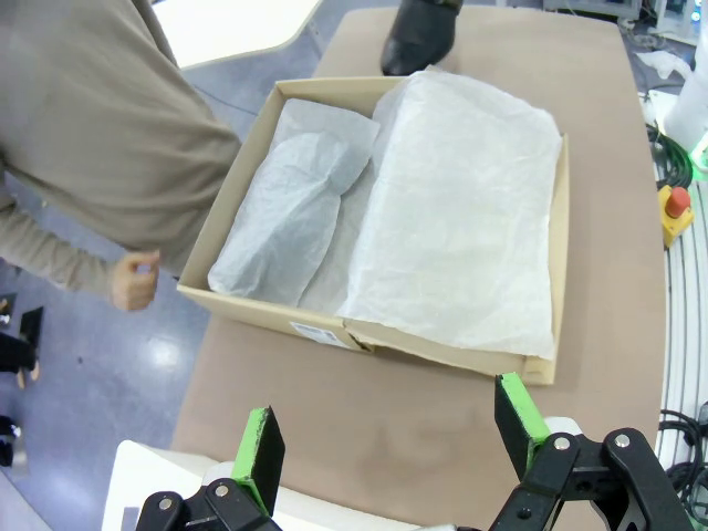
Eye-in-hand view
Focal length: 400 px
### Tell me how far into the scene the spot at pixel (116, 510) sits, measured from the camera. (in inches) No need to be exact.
13 in

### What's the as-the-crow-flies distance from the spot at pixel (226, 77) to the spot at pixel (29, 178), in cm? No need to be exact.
210 cm

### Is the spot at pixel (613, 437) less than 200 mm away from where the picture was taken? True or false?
true

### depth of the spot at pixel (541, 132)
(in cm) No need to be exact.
46 cm

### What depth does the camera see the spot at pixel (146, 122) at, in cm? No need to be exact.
52 cm

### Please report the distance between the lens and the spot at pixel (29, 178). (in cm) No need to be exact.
44 cm

